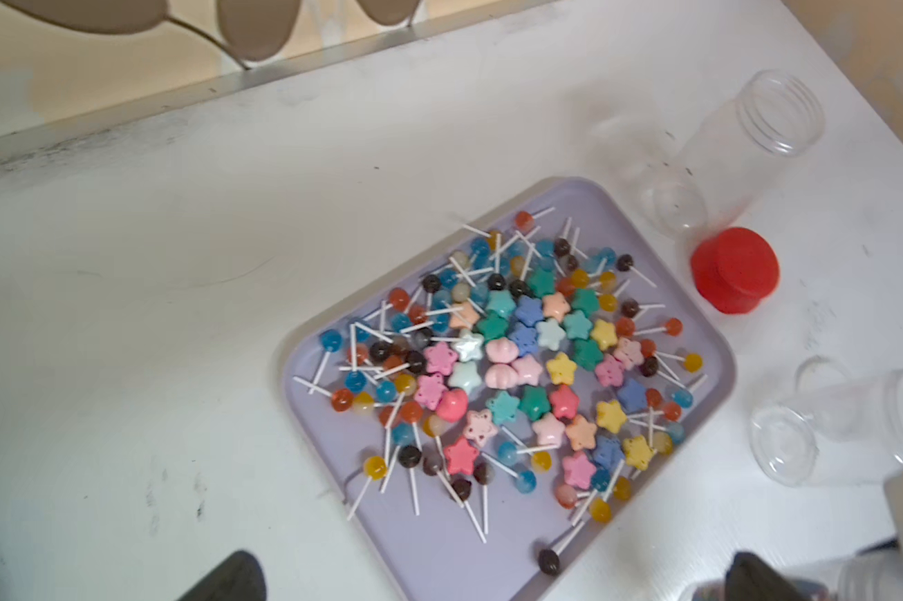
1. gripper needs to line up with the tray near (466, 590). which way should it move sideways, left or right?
left
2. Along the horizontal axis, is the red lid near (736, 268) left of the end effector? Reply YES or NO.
NO
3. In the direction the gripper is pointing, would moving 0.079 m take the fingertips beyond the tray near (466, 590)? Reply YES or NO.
NO
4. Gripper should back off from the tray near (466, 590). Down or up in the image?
up
